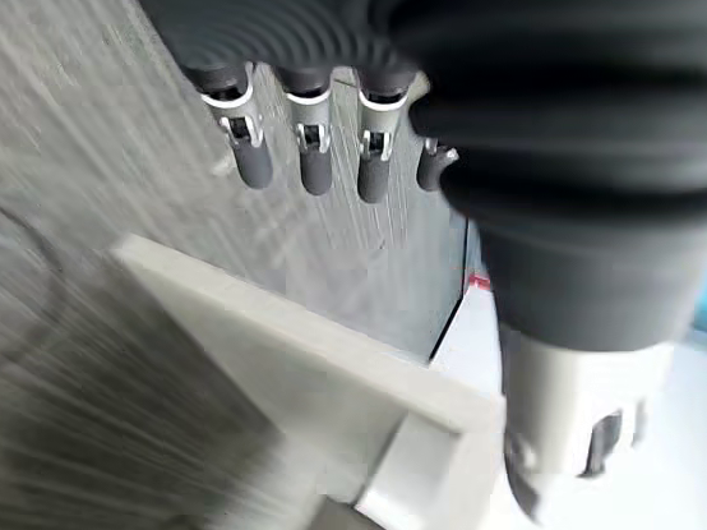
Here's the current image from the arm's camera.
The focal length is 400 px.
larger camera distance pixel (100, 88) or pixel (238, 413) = pixel (238, 413)
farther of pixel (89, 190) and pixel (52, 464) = pixel (52, 464)
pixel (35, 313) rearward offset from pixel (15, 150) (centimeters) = 10.1
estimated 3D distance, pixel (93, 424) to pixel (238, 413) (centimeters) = 45.1
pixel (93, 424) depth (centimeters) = 88.7
